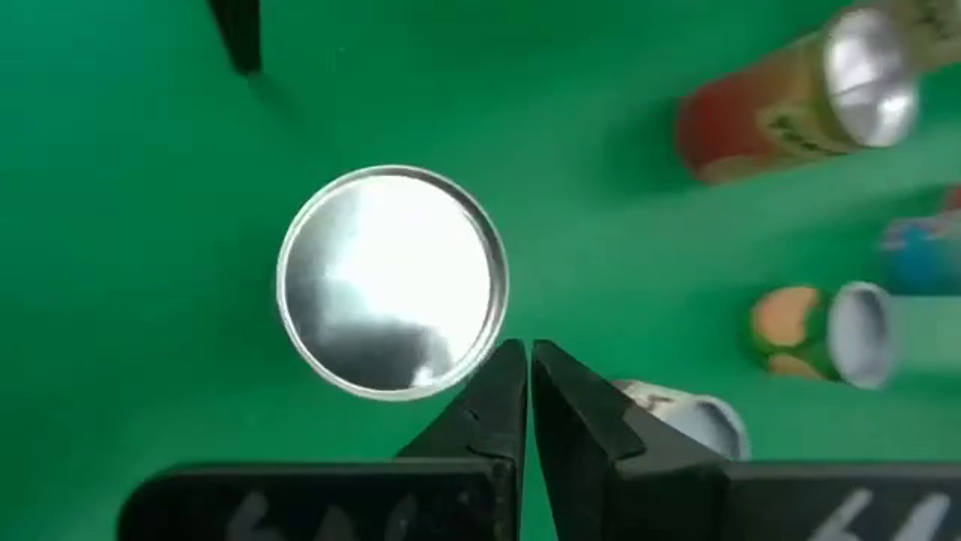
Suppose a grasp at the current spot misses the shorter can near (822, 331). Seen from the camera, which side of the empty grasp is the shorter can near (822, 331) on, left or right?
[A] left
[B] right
B
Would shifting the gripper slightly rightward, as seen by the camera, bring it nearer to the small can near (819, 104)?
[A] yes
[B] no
A
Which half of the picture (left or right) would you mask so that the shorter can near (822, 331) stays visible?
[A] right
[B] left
B
